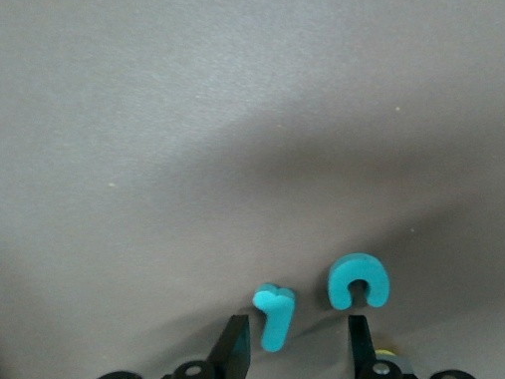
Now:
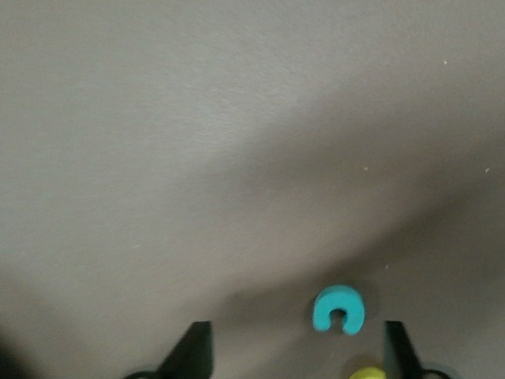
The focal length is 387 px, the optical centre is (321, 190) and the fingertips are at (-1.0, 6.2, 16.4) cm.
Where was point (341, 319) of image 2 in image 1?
[362, 292]
